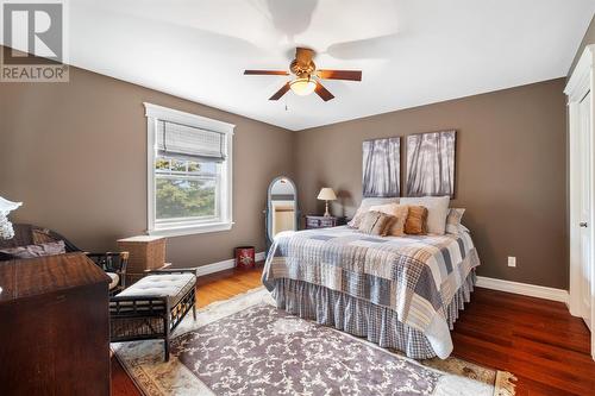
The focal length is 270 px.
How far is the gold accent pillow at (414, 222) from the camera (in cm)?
299.6
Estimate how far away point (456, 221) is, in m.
3.158
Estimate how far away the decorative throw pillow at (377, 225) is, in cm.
283.6
